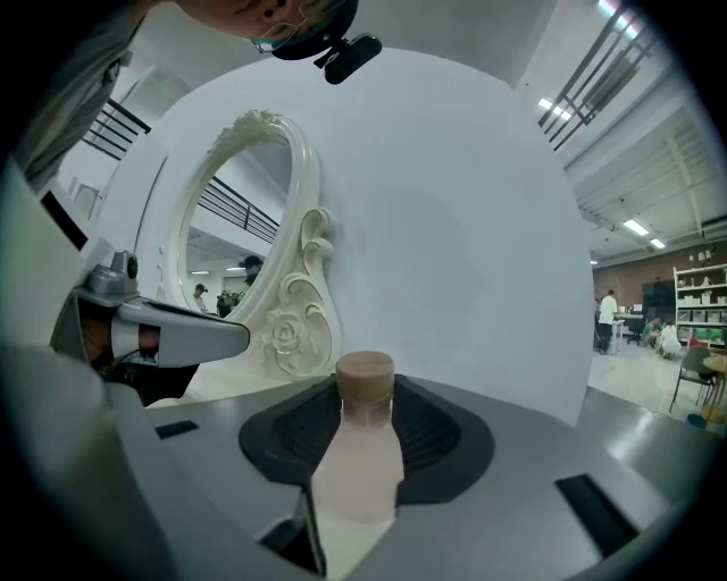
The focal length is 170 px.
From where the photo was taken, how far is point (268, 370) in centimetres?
28.7

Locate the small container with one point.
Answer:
(366, 444)

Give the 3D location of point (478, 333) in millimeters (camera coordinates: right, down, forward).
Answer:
(215, 82, 288)

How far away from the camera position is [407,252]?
0.318 metres

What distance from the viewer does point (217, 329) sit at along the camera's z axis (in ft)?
0.316

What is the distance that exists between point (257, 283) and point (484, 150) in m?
0.627

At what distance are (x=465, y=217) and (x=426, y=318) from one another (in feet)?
0.739

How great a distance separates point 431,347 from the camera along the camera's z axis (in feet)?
0.971

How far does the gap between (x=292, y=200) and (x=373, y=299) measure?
0.813ft

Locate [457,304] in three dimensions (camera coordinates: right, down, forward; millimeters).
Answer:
(171, 27, 299)

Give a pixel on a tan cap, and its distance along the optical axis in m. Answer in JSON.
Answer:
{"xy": [366, 378], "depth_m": 0.081}

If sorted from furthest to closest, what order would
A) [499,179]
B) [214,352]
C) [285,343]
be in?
[499,179] → [285,343] → [214,352]

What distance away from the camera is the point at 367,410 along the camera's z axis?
0.084 m

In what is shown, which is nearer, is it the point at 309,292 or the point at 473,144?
the point at 309,292

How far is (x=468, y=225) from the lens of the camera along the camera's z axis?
310 mm

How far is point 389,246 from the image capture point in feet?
1.057

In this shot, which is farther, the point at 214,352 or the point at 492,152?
the point at 492,152

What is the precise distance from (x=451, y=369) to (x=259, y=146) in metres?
0.772

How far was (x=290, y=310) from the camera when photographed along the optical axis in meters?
0.295
